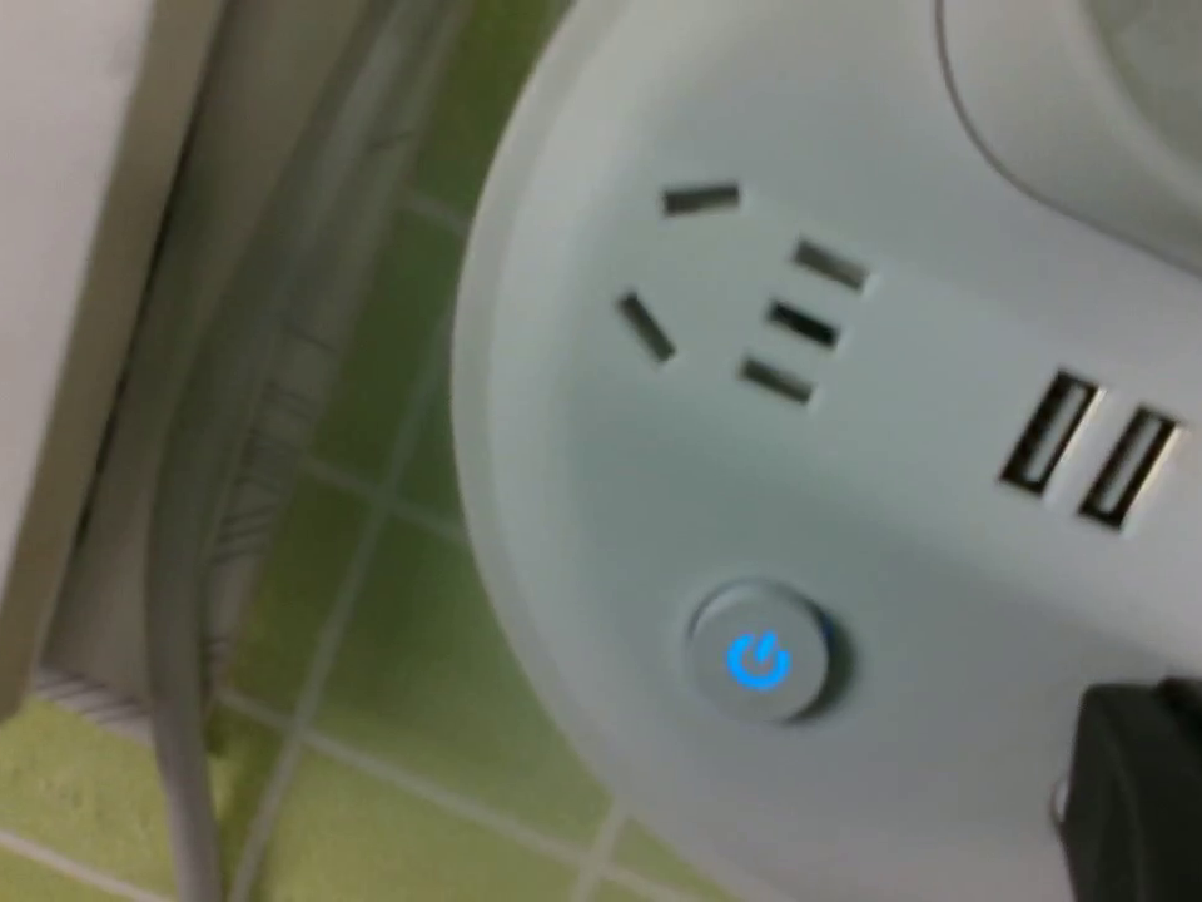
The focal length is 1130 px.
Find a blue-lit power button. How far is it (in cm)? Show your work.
Pixel: (759, 647)
Opposite edges: (691, 628), (827, 673)
Size in the image = sqrt((827 - 691)^2 + (673 - 628)^2) = 143 px
Real size: about 1.5 cm
Depth = focal length * real size / size in the image = 1130 * 1.5 / 143 = 11.9 cm
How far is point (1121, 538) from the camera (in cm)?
11.6
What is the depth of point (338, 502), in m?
0.16
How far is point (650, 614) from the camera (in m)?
0.12
